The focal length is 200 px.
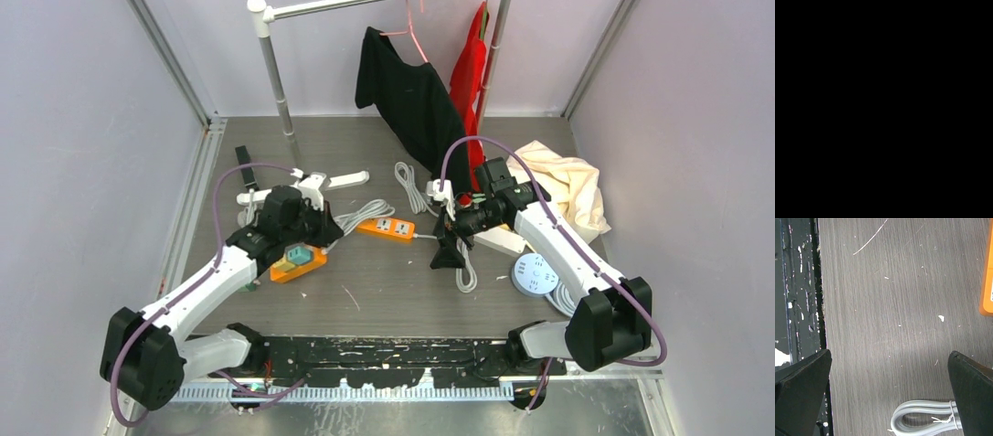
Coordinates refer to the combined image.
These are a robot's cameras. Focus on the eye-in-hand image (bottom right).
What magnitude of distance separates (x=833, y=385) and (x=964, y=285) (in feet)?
0.84

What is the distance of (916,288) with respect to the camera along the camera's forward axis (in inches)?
11.98

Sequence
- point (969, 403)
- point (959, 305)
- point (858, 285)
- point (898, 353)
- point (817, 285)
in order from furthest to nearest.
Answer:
point (817, 285) > point (858, 285) > point (898, 353) > point (959, 305) > point (969, 403)

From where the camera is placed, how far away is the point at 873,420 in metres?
0.31

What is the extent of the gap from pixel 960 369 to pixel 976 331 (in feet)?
0.58

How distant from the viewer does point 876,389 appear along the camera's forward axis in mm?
310

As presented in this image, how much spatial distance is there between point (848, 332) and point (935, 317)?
14.1cm

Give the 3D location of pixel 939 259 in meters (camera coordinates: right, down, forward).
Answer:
(0.082, -0.101, 0.298)

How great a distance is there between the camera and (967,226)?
28.9 centimetres

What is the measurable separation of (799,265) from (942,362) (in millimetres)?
296

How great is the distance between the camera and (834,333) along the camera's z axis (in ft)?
1.11

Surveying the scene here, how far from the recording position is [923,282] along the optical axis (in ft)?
0.99

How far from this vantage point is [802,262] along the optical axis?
367 mm

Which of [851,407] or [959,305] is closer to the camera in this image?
[959,305]

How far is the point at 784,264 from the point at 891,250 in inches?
7.92

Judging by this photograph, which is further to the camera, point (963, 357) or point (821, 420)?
point (821, 420)

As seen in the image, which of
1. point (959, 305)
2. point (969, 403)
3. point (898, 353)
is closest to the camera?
point (969, 403)

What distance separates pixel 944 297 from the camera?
29.2 centimetres

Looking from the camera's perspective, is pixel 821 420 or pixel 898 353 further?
pixel 821 420

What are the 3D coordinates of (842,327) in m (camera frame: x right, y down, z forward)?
(-0.067, 0.001, 0.335)

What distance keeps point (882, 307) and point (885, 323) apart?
0.03 m

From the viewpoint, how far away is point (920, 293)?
302 mm

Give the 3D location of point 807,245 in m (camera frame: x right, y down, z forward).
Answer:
(-0.136, -0.146, 0.366)
